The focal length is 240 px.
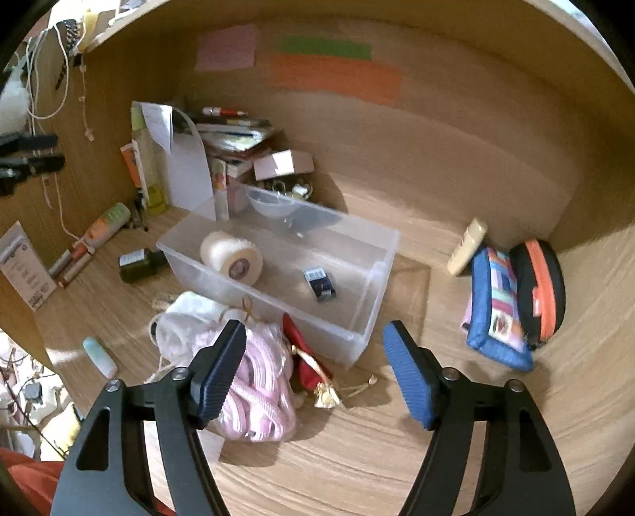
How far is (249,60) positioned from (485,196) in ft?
1.469

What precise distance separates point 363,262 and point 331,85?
27.4cm

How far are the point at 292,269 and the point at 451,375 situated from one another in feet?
0.935

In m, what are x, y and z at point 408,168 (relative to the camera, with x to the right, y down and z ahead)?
(0.144, -0.144, 0.336)

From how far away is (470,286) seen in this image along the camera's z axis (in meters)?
0.347

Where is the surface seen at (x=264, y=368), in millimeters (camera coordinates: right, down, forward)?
(-41, 86, 181)

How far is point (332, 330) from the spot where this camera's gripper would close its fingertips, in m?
0.074

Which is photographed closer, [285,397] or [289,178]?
[285,397]

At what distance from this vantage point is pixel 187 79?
352 mm

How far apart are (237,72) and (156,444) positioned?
1.776ft

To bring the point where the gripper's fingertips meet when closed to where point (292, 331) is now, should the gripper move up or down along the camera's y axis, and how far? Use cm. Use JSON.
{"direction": "down", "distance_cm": 2.4}

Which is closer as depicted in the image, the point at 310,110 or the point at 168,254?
the point at 168,254

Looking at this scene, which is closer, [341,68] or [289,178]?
[341,68]

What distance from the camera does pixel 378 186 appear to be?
14.85 inches

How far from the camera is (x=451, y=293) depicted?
33.4 centimetres

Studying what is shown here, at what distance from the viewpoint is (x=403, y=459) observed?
0.174 m

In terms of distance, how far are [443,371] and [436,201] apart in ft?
1.129

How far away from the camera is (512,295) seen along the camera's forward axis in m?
0.252

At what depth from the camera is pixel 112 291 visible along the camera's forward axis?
0.887ft

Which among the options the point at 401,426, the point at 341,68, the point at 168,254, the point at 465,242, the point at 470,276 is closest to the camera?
the point at 401,426

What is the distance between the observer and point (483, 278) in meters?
0.281

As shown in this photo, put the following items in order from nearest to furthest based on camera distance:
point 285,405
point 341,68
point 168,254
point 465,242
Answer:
point 285,405, point 168,254, point 341,68, point 465,242

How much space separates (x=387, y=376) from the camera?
243 mm

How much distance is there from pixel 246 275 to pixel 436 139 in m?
0.322

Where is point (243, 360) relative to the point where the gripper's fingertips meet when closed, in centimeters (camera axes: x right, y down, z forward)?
(-5.9, 4.4, 5.4)

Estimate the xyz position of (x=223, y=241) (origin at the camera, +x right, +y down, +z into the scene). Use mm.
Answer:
(-106, -24, 272)

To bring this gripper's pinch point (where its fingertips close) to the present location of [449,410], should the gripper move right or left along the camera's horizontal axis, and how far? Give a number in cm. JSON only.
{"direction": "right", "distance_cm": 3.8}
